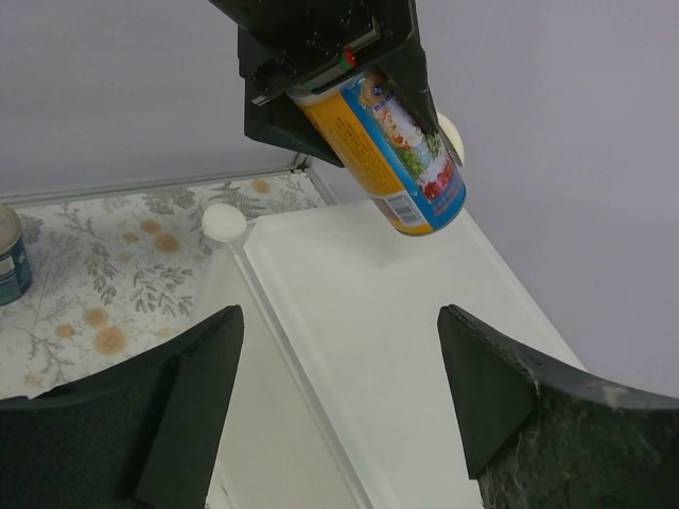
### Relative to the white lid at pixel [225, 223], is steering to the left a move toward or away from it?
Toward.

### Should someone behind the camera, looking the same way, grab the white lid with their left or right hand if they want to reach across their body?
Right.

